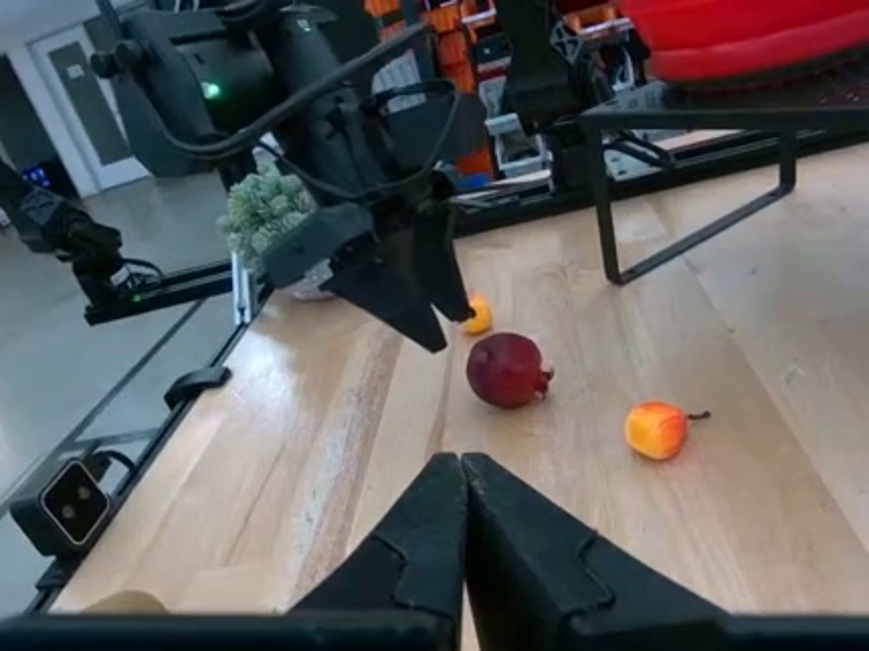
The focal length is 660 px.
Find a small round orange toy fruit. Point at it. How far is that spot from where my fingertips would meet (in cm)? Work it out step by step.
Where the fingertips would meet: at (455, 480), depth: about 10.9 cm
Small round orange toy fruit: at (657, 421), depth: about 33.3 cm
Forward = object depth - fingertip depth = 33.3 - 10.9 = 22.4 cm
Right of the fingertips: about 12.5 cm
Down from the fingertips: about 0.8 cm
Total distance = sqrt(forward^2 + right^2 + down^2) = sqrt(22.4^2 + 12.5^2 + 0.8^2) = 25.7 cm
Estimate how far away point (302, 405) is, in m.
0.508
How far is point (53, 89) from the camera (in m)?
4.691
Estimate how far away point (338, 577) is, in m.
0.065
